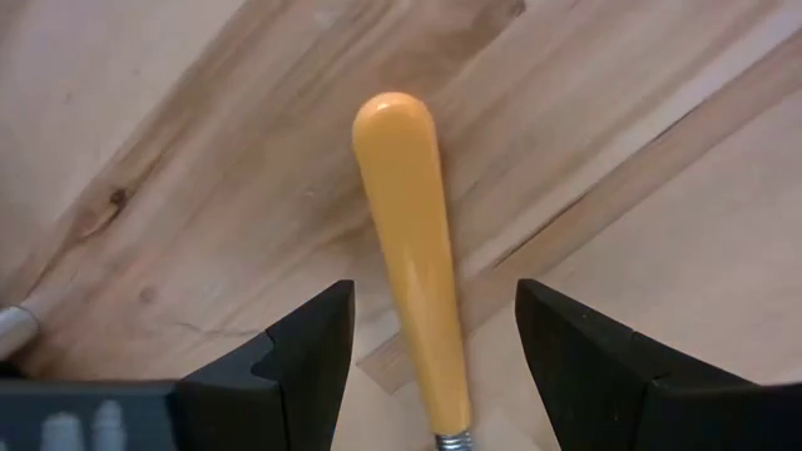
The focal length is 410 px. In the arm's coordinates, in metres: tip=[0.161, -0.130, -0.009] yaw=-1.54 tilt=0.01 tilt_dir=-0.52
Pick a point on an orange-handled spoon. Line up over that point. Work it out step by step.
Orange-handled spoon: pixel (411, 238)
Going straight down, the gripper lands at: (438, 286)
Gap right in the picture ≈ -0.008 m
Gap up in the picture ≈ 0.015 m
Picture right, in the arm's axes = (cos(yaw), sin(yaw)) = (cos(-1.54), sin(-1.54)) = (0.031, -1.000)
Picture up, in the arm's axes = (-sin(yaw), cos(yaw)) = (1.000, 0.031)
Move = gap right * picture right + gap up * picture up = -0.008 * (0.031, -1.000) + 0.015 * (1.000, 0.031) = (0.015, 0.008) m
New position = tip + move = (0.161, -0.130) + (0.015, 0.008) = (0.176, -0.122) m
Length of the move = sqrt(0.015^2 + 0.008^2) = 0.017 m
Lined up before the move (within 0.02 m)? 0.017 < 0.02, so yes
